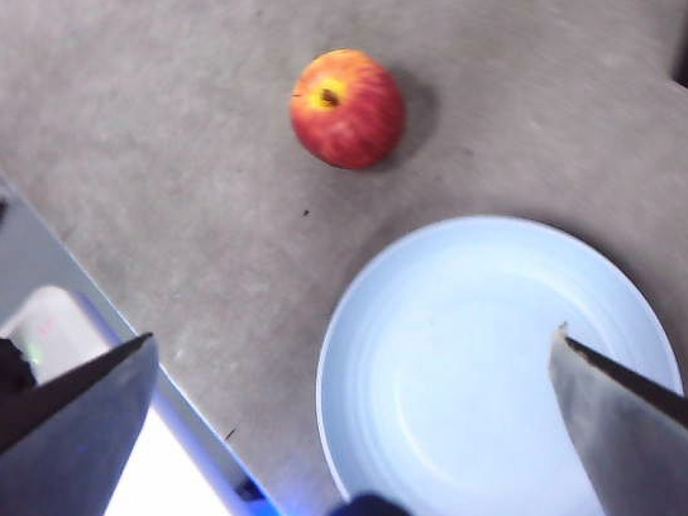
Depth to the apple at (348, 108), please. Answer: 34.2 centimetres.
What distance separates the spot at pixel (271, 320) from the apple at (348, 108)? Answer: 15.5 centimetres.
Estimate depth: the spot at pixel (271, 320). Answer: 39.8 centimetres.
